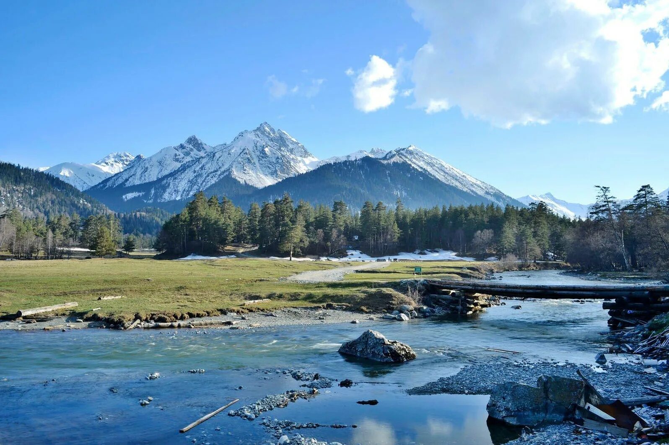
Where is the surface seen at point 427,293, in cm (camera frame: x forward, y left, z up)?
(5262, -1214, -928)

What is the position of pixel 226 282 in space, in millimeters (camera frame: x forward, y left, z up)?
(60594, 16243, -9048)

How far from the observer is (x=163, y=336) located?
1226 inches

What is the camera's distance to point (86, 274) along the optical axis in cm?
6806

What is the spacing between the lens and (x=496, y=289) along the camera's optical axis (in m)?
48.1

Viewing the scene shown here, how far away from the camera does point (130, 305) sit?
4062 cm

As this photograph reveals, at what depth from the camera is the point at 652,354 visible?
25.3 metres

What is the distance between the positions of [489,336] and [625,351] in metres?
9.28

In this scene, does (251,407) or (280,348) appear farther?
(280,348)

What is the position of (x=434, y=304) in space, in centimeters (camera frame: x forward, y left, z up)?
(4972, -1224, -1011)

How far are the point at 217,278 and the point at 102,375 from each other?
151 feet

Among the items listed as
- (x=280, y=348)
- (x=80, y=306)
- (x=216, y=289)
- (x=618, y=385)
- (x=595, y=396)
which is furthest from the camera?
(x=216, y=289)

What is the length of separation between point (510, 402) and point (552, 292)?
33343mm

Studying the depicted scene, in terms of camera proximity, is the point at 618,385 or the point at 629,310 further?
the point at 629,310

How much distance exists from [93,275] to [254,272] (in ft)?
89.3

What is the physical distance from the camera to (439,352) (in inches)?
1067

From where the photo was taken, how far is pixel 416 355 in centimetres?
2617

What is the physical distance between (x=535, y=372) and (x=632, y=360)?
7943 millimetres

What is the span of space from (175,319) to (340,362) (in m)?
19.2

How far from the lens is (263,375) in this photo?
21.4 meters

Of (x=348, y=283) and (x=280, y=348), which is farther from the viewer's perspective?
(x=348, y=283)

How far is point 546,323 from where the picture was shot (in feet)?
129

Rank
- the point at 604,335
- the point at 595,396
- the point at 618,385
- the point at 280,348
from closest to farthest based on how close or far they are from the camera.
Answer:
1. the point at 595,396
2. the point at 618,385
3. the point at 280,348
4. the point at 604,335
